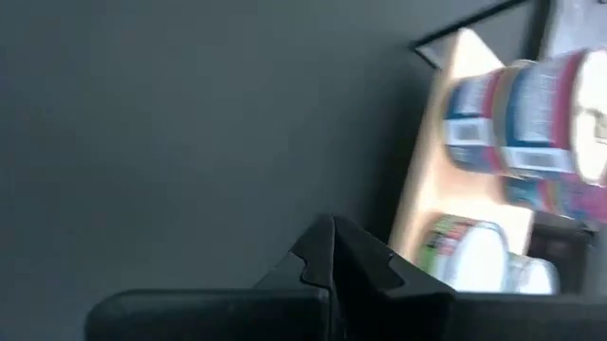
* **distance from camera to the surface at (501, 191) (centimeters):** 29.6
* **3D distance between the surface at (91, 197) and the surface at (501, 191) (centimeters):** 33.0
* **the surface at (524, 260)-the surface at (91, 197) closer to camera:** surface at (91, 197)
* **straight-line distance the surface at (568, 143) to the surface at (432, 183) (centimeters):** 8.6
